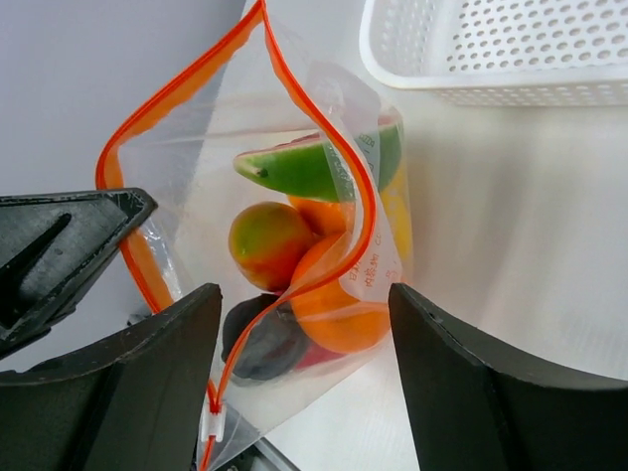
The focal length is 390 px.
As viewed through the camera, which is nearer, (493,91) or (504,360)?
(504,360)

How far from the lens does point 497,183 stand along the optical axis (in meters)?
0.32

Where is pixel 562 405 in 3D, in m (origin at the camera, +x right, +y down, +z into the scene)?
(0.032, 0.022, 0.049)

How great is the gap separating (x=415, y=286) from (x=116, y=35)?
23.60 inches

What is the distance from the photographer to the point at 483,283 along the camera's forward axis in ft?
1.02

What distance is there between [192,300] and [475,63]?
342 millimetres

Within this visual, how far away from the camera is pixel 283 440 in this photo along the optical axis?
418mm

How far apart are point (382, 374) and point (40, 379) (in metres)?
0.33

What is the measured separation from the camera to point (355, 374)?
0.38 metres

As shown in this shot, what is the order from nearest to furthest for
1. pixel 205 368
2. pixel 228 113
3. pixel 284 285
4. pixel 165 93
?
pixel 205 368 < pixel 165 93 < pixel 284 285 < pixel 228 113

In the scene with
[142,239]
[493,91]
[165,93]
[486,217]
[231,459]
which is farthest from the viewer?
[231,459]

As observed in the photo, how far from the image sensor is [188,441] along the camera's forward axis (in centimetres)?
10.9

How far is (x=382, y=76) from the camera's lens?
31.4 centimetres

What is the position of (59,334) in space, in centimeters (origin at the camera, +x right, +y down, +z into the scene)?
(-43.4, 16.8, 65.5)

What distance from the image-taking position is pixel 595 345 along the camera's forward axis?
254 mm

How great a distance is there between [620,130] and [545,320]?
14.2 centimetres

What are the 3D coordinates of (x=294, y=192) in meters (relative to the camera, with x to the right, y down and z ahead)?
(-0.011, -0.024, 0.220)

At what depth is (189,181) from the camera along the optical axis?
678mm

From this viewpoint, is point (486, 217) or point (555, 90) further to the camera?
point (486, 217)

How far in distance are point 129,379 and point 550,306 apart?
0.946 ft

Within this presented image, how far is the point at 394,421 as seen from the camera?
33.8cm
